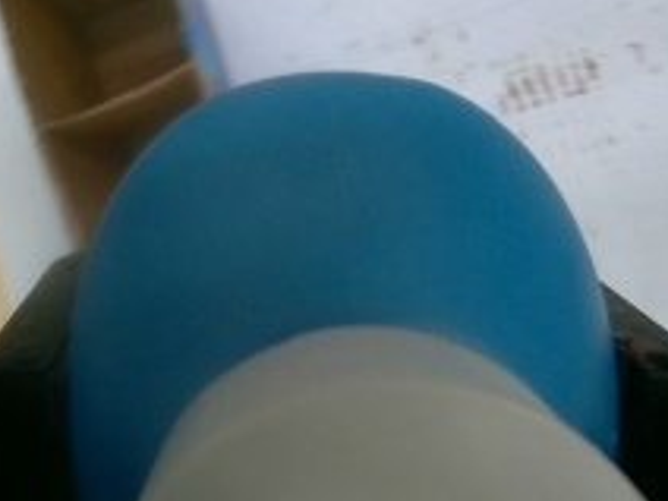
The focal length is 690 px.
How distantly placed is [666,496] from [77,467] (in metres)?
0.069

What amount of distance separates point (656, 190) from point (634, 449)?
1.657ft

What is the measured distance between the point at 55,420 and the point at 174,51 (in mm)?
487

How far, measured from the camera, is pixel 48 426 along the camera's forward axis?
7.4cm

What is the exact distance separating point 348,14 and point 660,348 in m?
0.476

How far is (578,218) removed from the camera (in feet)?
1.786

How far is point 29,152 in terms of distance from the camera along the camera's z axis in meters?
0.541

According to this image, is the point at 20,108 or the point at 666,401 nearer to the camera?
the point at 666,401

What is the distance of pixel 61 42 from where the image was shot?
0.447 m

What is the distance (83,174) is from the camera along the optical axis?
41.3 centimetres

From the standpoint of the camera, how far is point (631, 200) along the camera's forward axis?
0.545 metres

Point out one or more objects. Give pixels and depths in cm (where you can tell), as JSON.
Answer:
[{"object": "cardboard divider", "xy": [118, 115], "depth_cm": 40.5}, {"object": "white cap", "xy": [395, 499]}]

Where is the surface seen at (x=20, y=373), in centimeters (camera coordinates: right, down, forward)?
(-3.5, 1.4, 7.2)

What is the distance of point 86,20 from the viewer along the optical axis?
50.3 cm

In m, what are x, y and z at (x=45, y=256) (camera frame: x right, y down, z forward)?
(-0.244, 0.005, 0.552)

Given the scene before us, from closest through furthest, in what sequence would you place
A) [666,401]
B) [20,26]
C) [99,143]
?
1. [666,401]
2. [20,26]
3. [99,143]

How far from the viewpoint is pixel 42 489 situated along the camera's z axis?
2.95 inches

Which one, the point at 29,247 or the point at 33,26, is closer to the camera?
the point at 33,26
